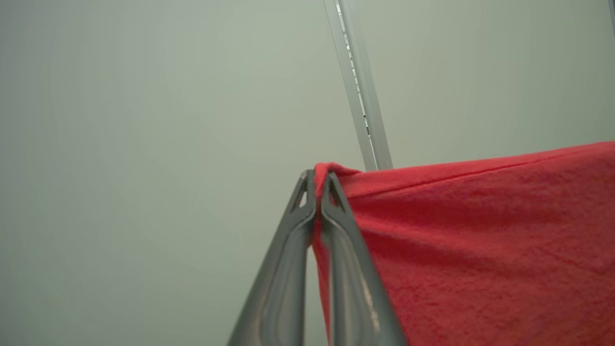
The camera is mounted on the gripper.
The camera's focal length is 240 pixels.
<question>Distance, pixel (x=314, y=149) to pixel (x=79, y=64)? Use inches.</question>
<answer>20 in</answer>
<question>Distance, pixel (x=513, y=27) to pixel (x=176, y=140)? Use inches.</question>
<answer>34 in</answer>
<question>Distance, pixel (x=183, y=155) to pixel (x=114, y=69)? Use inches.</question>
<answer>9 in</answer>
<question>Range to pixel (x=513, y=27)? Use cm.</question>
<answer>57 cm</answer>
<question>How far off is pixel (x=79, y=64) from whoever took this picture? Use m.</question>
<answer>0.44 m</answer>
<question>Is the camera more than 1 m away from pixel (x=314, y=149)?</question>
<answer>no</answer>
